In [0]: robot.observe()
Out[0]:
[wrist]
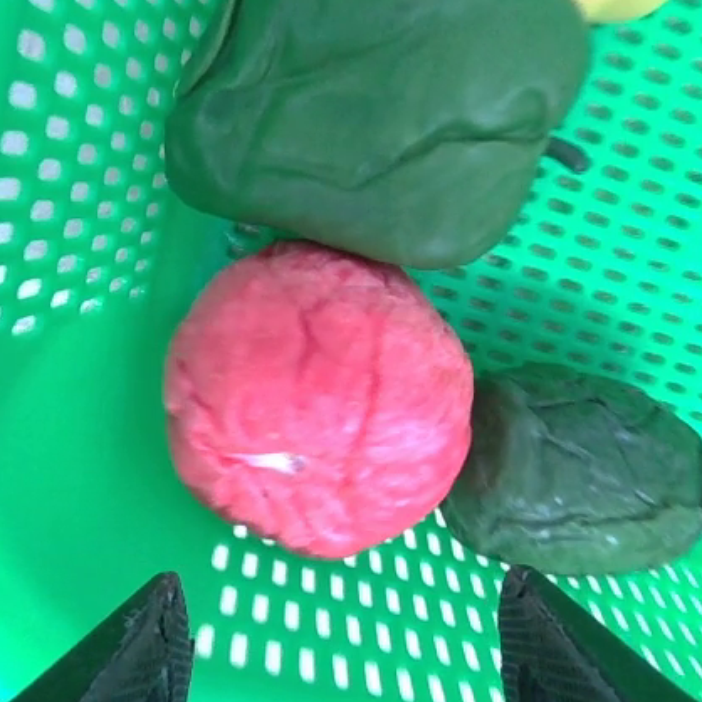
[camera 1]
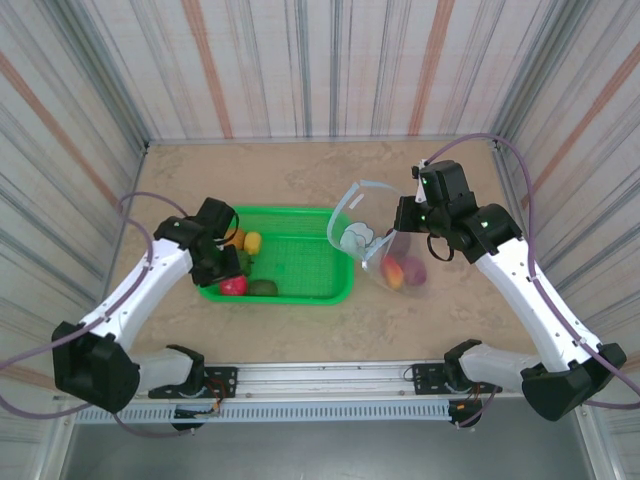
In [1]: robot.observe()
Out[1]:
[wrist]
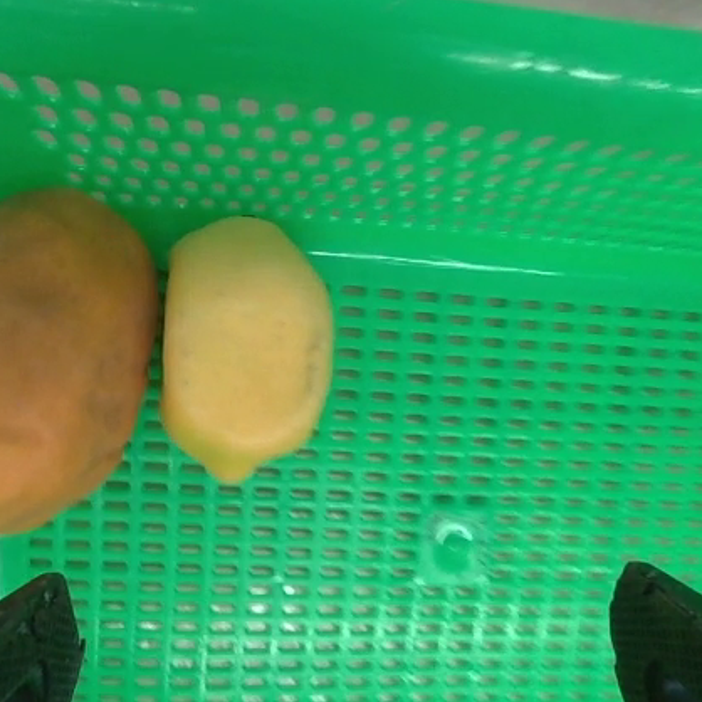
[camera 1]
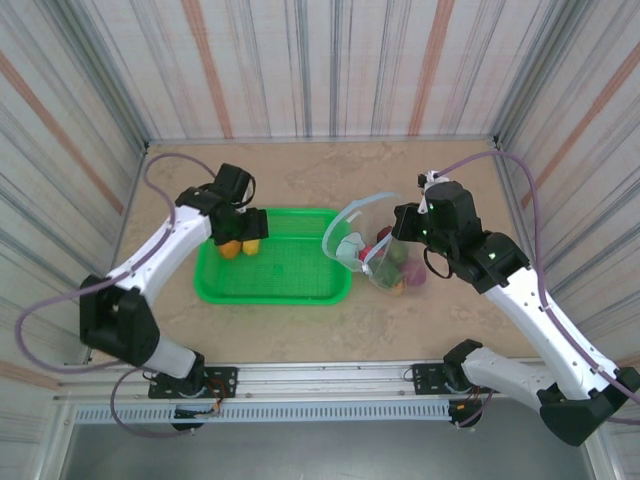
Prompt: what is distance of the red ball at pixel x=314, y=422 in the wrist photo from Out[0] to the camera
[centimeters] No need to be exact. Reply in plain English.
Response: The camera sees the red ball at pixel x=314, y=422 in the wrist photo from Out[0] at a depth of 13 centimetres.

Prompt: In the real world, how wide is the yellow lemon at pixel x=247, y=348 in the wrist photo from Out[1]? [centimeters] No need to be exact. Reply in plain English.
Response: The yellow lemon at pixel x=247, y=348 in the wrist photo from Out[1] measures 4 centimetres across.

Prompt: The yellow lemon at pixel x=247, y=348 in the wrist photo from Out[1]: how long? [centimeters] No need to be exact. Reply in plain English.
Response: Measured along its longest side, the yellow lemon at pixel x=247, y=348 in the wrist photo from Out[1] is about 7 centimetres.

